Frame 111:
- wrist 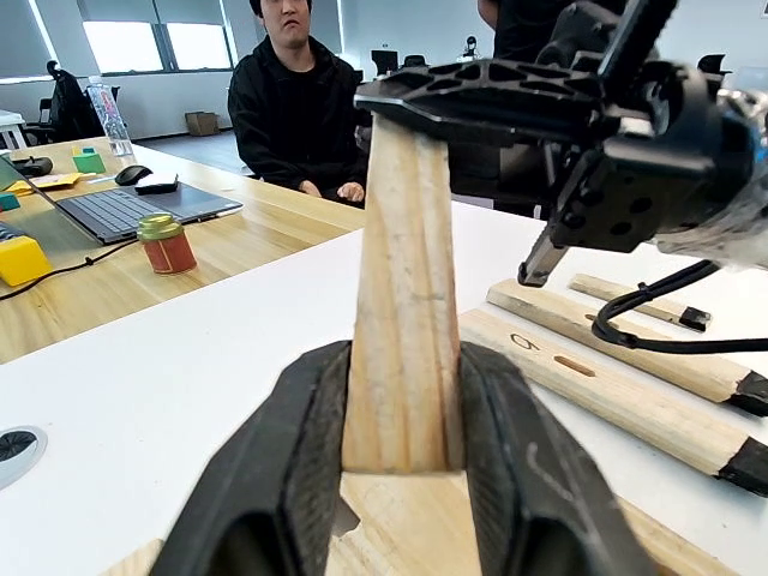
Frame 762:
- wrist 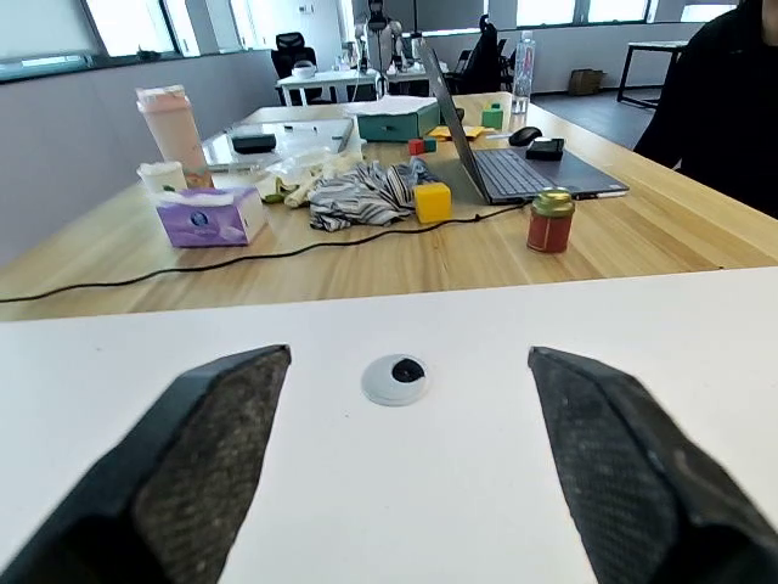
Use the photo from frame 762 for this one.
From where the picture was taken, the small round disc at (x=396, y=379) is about 12.4 in away.
